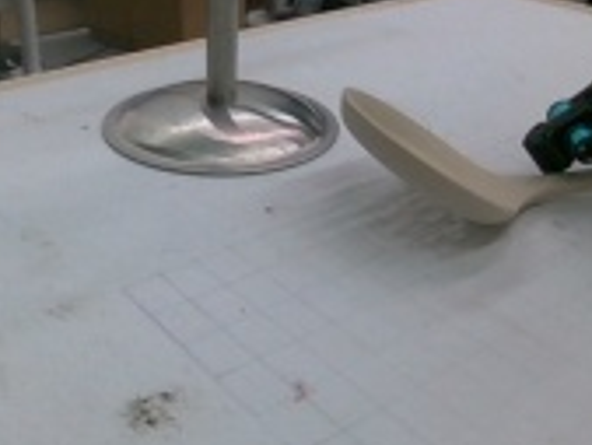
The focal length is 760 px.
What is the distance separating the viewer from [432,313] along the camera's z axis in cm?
33.0

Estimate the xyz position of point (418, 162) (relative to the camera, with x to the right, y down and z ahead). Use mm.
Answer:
(54, -26, 356)

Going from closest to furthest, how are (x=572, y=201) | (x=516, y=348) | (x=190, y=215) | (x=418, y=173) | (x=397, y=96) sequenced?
(x=516, y=348) < (x=418, y=173) < (x=190, y=215) < (x=572, y=201) < (x=397, y=96)

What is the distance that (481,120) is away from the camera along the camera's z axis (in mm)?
524

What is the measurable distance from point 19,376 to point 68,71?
0.351 metres

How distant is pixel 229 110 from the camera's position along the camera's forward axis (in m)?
0.488

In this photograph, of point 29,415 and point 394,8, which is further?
point 394,8

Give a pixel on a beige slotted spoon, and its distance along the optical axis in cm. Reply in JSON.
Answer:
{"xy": [415, 152], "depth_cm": 36.1}

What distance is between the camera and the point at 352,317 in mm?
325

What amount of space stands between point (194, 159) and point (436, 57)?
0.274 metres

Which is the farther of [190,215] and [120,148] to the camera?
[120,148]

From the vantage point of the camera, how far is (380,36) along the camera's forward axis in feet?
2.224

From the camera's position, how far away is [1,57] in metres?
2.286

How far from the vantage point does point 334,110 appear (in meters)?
0.529

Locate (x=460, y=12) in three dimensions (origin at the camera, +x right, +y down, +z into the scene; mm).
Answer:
(153, -199, 762)

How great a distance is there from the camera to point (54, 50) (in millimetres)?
2535

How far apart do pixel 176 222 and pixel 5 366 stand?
0.127 m

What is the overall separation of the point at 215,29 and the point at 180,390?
257mm
